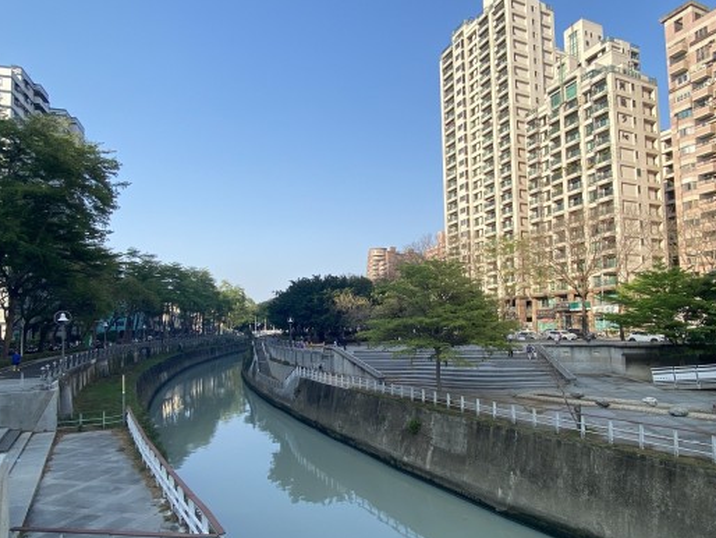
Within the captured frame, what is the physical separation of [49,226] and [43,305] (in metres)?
18.8

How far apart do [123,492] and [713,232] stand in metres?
40.2

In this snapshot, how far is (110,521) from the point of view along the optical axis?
1053 centimetres

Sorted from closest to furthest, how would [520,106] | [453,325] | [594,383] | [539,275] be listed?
[453,325], [594,383], [539,275], [520,106]

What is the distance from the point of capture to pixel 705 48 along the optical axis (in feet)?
172

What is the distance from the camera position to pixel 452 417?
60.0 ft

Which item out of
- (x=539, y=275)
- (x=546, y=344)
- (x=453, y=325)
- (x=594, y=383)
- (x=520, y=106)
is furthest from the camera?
(x=520, y=106)

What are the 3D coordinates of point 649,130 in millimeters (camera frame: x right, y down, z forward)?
(34197, -15980, 60702)

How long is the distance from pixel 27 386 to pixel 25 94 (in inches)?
2938

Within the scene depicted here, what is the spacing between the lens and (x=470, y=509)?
1614cm

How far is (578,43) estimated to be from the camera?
74.6 metres

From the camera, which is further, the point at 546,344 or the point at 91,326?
the point at 91,326

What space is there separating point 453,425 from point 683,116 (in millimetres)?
51434

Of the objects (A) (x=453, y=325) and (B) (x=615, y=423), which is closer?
(B) (x=615, y=423)

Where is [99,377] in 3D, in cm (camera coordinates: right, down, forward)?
(-1760, 752, 3610)

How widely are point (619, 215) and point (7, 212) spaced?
171ft

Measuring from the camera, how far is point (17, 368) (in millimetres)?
27808

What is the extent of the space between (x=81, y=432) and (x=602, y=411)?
19.7 meters

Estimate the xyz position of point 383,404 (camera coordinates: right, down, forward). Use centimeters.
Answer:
(121, 614, 2296)

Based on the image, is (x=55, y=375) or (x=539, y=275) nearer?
(x=55, y=375)

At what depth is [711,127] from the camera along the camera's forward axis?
50954mm

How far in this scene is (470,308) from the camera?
2335 cm

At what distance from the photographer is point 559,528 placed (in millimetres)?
13355
